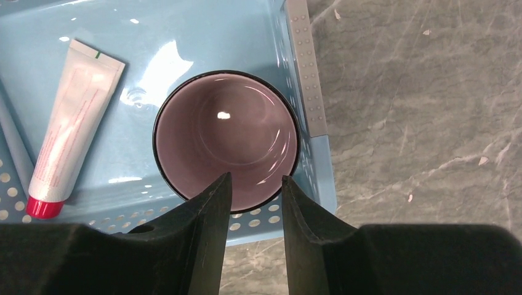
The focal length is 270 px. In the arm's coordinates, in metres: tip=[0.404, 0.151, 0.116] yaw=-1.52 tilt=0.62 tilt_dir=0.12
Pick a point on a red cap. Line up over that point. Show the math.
Red cap: pixel (42, 210)
Going straight down, the gripper lands at: (263, 149)
Gap right in the picture ≈ -0.201 m
Gap up in the picture ≈ -0.061 m
Picture right, in the arm's axes = (cos(yaw), sin(yaw)) = (cos(-1.52), sin(-1.52)) = (0.051, -0.999)
Picture up, in the arm's axes = (-sin(yaw), cos(yaw)) = (0.999, 0.051)
Move = gap right × picture right + gap up × picture up = -0.201 × (0.051, -0.999) + (-0.061) × (0.999, 0.051) = (-0.071, 0.198) m
New position = tip + move = (0.404, 0.151) + (-0.071, 0.198) = (0.333, 0.349) m
Distance to move = √((-0.071)² + 0.198²) = 0.210 m
Already lined up (within 0.02 m)? 0.210 ≥ 0.02, so no
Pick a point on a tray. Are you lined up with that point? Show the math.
Tray: pixel (176, 39)
Going straight down, the gripper lands at: (263, 149)
Gap right in the picture ≈ -0.076 m
Gap up in the picture ≈ 0.087 m
Picture right, in the arm's axes = (cos(yaw), sin(yaw)) = (cos(-1.52), sin(-1.52)) = (0.051, -0.999)
Picture up, in the arm's axes = (-sin(yaw), cos(yaw)) = (0.999, 0.051)
Move = gap right × picture right + gap up × picture up = -0.076 × (0.051, -0.999) + 0.087 × (0.999, 0.051) = (0.083, 0.080) m
New position = tip + move = (0.404, 0.151) + (0.083, 0.080) = (0.487, 0.231) m
Distance to move = √(0.083² + 0.080²) = 0.115 m
Lined up (within 0.02 m)? 0.115 ≥ 0.02, so no
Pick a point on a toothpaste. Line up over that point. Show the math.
Toothpaste: pixel (91, 74)
Going straight down, the gripper lands at: (263, 149)
Gap right in the picture ≈ -0.149 m
Gap up in the picture ≈ 0.060 m
Picture right, in the arm's axes = (cos(yaw), sin(yaw)) = (cos(-1.52), sin(-1.52)) = (0.051, -0.999)
Picture up, in the arm's axes = (-sin(yaw), cos(yaw)) = (0.999, 0.051)
Move = gap right × picture right + gap up × picture up = -0.149 × (0.051, -0.999) + 0.060 × (0.999, 0.051) = (0.052, 0.152) m
New position = tip + move = (0.404, 0.151) + (0.052, 0.152) = (0.456, 0.303) m
Distance to move = √(0.052² + 0.152²) = 0.161 m
Already lined up (within 0.02 m)? 0.161 ≥ 0.02, so no
